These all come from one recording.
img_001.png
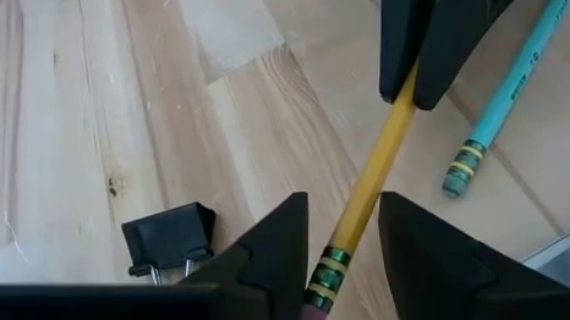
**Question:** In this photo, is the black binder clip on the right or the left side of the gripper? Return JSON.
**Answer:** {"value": "left"}

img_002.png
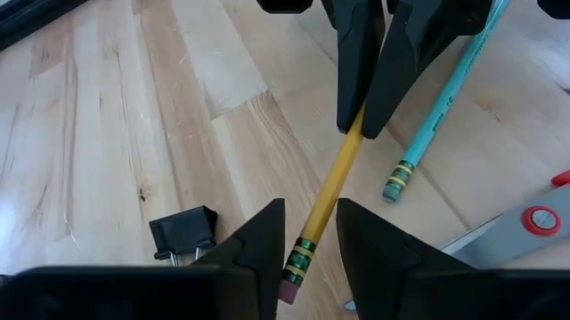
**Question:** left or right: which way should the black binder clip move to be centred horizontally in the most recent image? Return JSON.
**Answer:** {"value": "right"}

